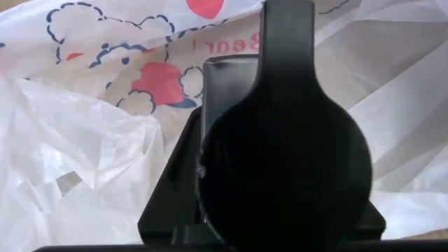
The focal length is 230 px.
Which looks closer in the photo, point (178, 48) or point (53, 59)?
point (53, 59)

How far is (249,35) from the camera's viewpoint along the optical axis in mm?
185

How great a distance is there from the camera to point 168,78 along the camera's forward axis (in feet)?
0.614

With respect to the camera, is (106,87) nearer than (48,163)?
No

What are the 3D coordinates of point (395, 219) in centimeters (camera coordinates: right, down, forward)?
(9.1, 5.0, 12.1)

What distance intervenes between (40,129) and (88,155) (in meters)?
0.027

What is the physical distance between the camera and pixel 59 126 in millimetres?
129

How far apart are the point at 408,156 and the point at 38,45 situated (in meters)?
0.234

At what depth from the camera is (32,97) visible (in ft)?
0.414

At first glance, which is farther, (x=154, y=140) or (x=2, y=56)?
(x=154, y=140)

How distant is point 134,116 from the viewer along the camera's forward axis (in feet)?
0.531

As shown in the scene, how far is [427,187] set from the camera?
12.6 centimetres

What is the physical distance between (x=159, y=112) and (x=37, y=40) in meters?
0.085

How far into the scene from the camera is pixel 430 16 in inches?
6.62

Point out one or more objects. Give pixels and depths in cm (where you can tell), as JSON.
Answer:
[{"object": "printed bag", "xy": [92, 139], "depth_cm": 13.8}, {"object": "dark box", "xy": [221, 77]}]

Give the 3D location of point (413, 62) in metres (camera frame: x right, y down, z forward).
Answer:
(0.140, -0.046, 0.169)

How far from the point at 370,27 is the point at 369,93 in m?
0.056

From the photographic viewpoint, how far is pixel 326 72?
6.98 inches
